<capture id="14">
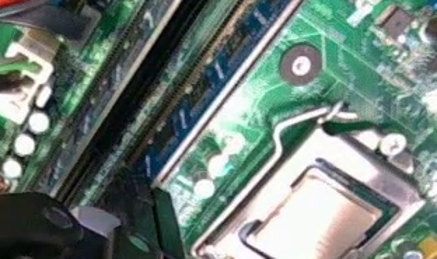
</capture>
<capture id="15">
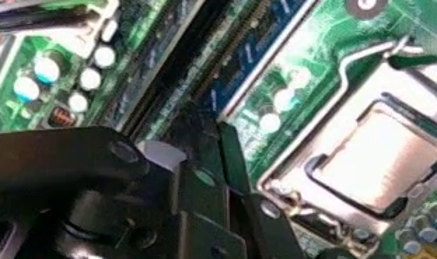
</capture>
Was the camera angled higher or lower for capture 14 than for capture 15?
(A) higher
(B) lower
A
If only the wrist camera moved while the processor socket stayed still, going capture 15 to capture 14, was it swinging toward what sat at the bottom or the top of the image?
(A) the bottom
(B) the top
B
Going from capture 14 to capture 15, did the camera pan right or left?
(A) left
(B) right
A
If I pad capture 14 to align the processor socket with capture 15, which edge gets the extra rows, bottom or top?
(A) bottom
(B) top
A
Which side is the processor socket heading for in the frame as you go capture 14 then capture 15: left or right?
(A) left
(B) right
B
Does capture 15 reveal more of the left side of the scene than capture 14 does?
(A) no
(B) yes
B
